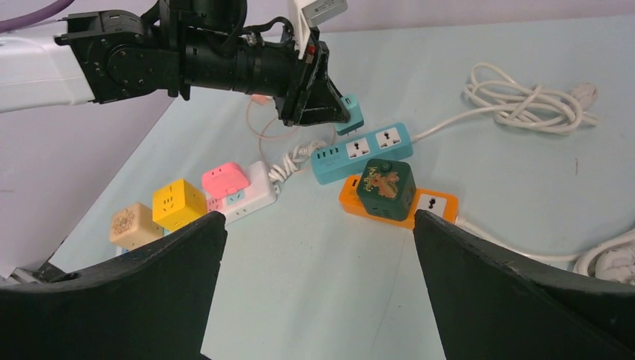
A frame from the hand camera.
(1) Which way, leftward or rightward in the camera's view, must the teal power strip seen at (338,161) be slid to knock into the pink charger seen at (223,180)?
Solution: leftward
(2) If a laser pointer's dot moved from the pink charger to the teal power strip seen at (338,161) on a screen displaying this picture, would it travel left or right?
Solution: right
